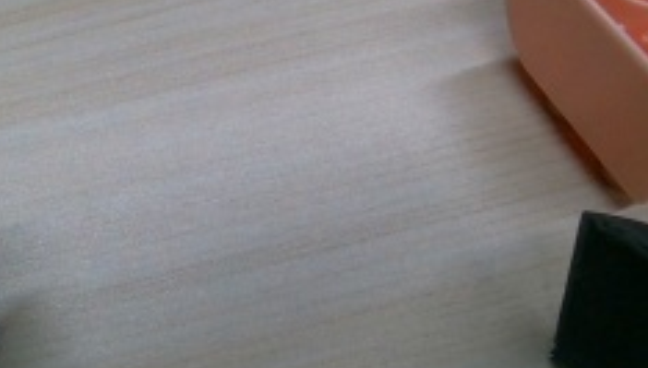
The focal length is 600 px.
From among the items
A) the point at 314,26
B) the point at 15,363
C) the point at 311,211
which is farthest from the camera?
the point at 314,26

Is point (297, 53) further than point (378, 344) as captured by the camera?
Yes

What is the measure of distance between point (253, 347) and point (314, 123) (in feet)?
0.147

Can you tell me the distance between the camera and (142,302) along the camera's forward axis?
0.096m

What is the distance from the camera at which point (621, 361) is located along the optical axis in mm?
82

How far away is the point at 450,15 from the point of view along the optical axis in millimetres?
136

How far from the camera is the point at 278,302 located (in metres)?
0.099

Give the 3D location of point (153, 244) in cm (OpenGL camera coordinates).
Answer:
(-3.0, -1.1, -10.1)

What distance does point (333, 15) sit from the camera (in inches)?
5.18

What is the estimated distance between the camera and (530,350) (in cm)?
10.3

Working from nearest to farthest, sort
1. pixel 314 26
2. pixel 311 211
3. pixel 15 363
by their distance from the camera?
pixel 15 363 < pixel 311 211 < pixel 314 26

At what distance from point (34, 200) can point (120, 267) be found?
0.069 feet

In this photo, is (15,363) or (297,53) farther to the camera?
(297,53)

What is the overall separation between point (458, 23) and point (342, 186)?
0.158 ft

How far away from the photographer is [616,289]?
81mm

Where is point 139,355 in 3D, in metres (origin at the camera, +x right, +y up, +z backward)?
(-0.029, -0.027, -0.092)

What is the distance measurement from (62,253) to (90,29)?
1.99 inches

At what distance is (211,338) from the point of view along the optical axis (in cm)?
9.5

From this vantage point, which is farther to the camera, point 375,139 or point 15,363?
point 375,139

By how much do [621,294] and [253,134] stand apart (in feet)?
0.211

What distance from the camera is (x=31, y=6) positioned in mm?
122

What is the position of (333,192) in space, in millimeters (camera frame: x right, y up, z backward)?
(1, -2, -111)
